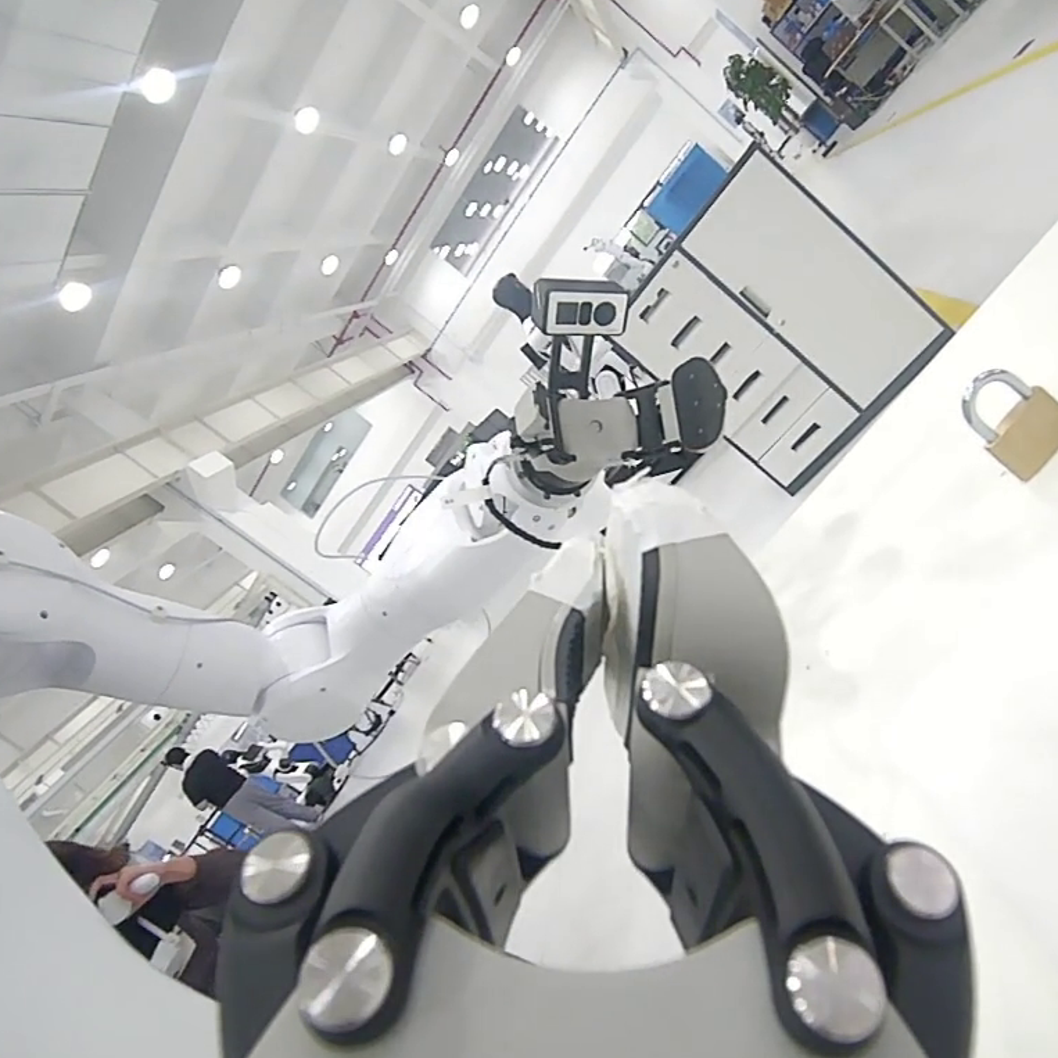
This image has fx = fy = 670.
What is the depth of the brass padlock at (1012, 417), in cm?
36.5
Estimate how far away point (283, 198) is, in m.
4.938
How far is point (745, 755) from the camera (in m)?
0.082
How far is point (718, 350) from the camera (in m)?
2.468
